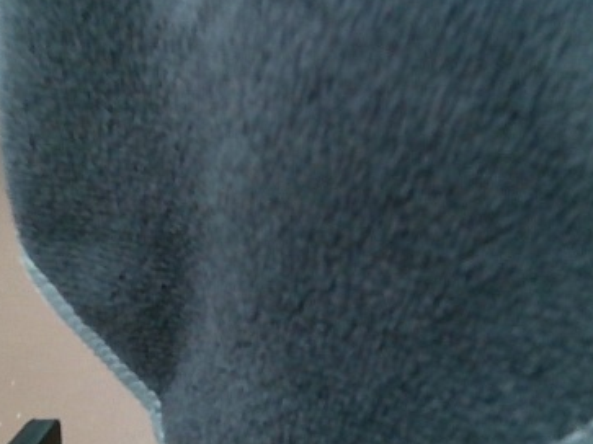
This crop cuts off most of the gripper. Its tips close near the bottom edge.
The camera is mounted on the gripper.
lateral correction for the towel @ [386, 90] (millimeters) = right by 26
